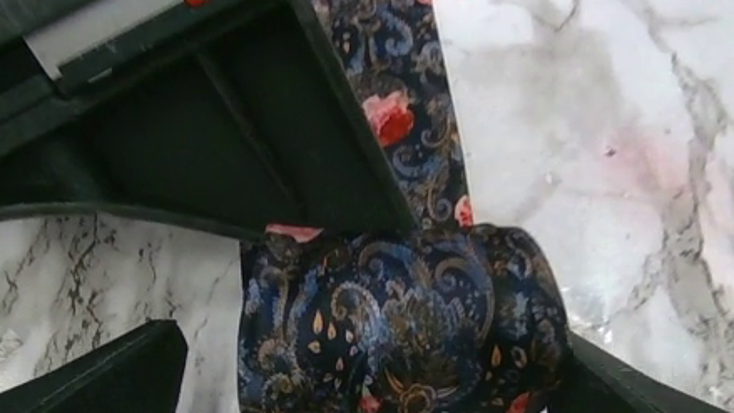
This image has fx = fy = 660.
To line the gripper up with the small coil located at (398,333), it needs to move 1 cm right.
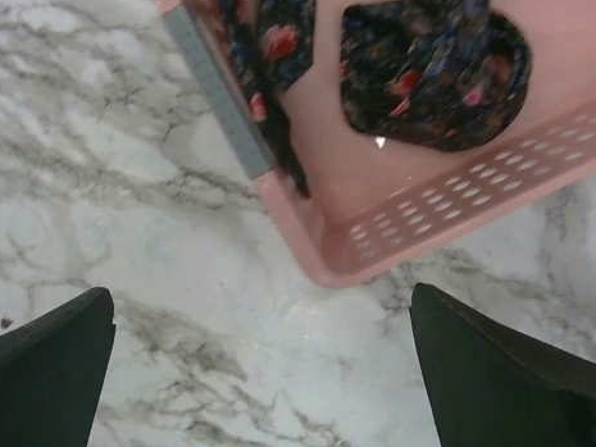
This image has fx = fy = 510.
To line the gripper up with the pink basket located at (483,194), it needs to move 10 cm right.
